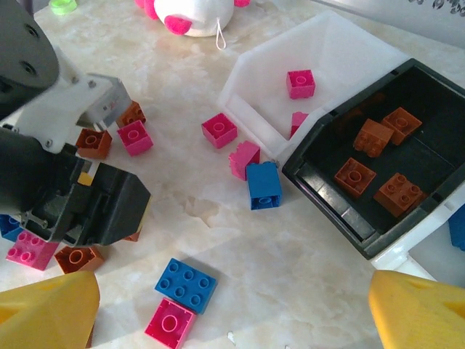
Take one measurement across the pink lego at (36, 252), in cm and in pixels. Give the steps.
Actual size ~ 3.7 cm
Edge pixels: (14, 244), (50, 258)
Apparent size = sqrt((50 - 14)**2 + (258 - 244)**2) = 39 px
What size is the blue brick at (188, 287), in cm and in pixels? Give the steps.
Actual size ~ 5.0 cm
Edge pixels: (162, 274), (209, 298)
Apparent size = sqrt((209 - 162)**2 + (298 - 274)**2) = 53 px
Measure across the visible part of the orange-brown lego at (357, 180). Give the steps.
Actual size ~ 3.2 cm
Edge pixels: (341, 168), (367, 187)
Apparent size = sqrt((367 - 341)**2 + (187 - 168)**2) = 32 px
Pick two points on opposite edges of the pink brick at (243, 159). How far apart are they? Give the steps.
Actual size ~ 4.3 cm
Edge pixels: (232, 174), (255, 144)
Apparent size = sqrt((255 - 232)**2 + (174 - 144)**2) = 38 px
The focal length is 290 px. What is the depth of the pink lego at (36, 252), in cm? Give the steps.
Depth = focal length * actual size / apparent size = 290 * 3.7 / 39 = 27.5 cm
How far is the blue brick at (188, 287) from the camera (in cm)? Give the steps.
Depth = focal length * actual size / apparent size = 290 * 5.0 / 53 = 27.4 cm
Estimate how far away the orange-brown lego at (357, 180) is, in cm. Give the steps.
Depth = focal length * actual size / apparent size = 290 * 3.2 / 32 = 29.0 cm
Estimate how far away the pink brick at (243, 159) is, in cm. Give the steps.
Depth = focal length * actual size / apparent size = 290 * 4.3 / 38 = 32.8 cm
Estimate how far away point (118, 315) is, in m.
0.27
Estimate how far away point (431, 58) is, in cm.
41.6
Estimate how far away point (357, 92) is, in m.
0.28
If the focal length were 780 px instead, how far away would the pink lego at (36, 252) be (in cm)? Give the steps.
Depth = focal length * actual size / apparent size = 780 * 3.7 / 39 = 74.0 cm
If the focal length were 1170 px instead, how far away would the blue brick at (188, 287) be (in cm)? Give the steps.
Depth = focal length * actual size / apparent size = 1170 * 5.0 / 53 = 110.4 cm
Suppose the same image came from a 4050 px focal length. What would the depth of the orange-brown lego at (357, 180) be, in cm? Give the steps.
Depth = focal length * actual size / apparent size = 4050 * 3.2 / 32 = 405.0 cm
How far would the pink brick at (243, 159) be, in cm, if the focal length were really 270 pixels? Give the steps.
Depth = focal length * actual size / apparent size = 270 * 4.3 / 38 = 30.6 cm
